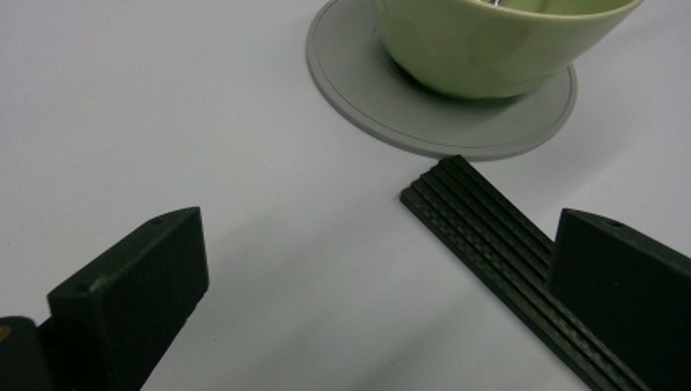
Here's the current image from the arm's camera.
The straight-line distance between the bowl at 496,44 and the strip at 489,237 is 7.6 centimeters.
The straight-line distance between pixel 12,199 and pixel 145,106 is 6.8 centimeters.
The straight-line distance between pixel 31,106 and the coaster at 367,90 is 16.7 centimeters.
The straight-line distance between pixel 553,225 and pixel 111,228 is 18.8 centimeters.
